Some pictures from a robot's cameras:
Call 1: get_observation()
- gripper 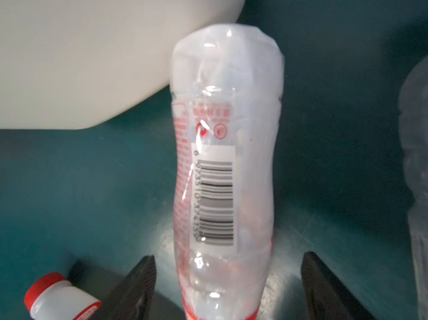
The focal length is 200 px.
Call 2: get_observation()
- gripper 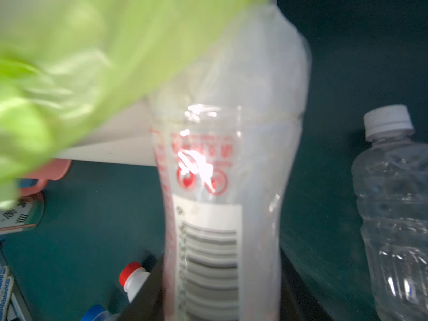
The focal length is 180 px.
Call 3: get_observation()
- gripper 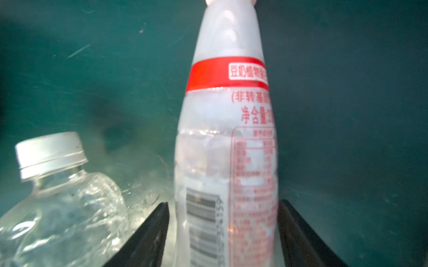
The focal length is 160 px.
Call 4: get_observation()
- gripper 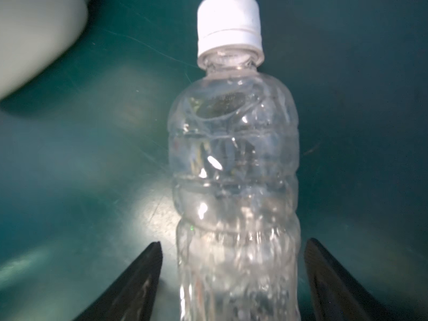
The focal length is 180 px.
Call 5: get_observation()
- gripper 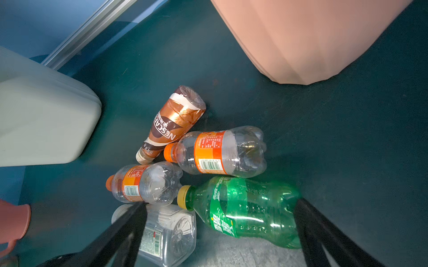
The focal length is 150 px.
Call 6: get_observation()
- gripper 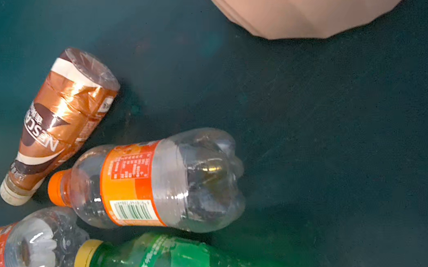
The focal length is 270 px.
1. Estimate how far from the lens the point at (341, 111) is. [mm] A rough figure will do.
Estimated at 207 millimetres.
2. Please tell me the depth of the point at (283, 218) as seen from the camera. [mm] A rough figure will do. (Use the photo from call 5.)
I'd estimate 146 millimetres.
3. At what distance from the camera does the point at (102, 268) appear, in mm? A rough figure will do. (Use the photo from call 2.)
That's 314 millimetres.
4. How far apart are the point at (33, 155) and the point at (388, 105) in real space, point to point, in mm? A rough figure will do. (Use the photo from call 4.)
Approximately 276 millimetres.
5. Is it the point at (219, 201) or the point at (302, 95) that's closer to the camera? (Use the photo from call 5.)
The point at (219, 201) is nearer the lens.
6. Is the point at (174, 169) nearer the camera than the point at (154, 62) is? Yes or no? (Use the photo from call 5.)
Yes
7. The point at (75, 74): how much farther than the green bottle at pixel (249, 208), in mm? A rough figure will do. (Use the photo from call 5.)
Roughly 410 millimetres farther from the camera.
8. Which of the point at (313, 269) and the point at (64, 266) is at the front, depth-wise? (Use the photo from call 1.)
It's the point at (313, 269).
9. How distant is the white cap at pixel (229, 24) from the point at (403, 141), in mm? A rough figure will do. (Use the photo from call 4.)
Around 111 millimetres, point to point.
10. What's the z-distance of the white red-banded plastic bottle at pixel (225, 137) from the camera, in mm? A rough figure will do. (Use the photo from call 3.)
The depth is 65 millimetres.
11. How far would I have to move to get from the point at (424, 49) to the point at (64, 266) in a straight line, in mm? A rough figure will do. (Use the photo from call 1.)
~326 millimetres
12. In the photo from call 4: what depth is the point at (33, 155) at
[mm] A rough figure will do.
Around 176 millimetres.
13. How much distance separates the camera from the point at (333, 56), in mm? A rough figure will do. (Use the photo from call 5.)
138 millimetres from the camera.
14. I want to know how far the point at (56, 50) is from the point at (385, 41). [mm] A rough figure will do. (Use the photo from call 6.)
The distance is about 306 millimetres.
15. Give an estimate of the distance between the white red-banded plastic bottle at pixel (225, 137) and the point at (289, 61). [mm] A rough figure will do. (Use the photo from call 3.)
It's about 76 millimetres.
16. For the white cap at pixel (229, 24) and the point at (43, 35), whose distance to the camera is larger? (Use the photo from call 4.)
It's the point at (43, 35).
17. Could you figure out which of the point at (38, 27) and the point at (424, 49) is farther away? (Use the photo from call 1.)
The point at (424, 49) is the farther one.
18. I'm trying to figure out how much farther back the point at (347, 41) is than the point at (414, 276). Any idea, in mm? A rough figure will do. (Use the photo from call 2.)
Depth difference is 81 millimetres.
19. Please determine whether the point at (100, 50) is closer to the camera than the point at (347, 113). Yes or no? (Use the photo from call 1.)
Yes
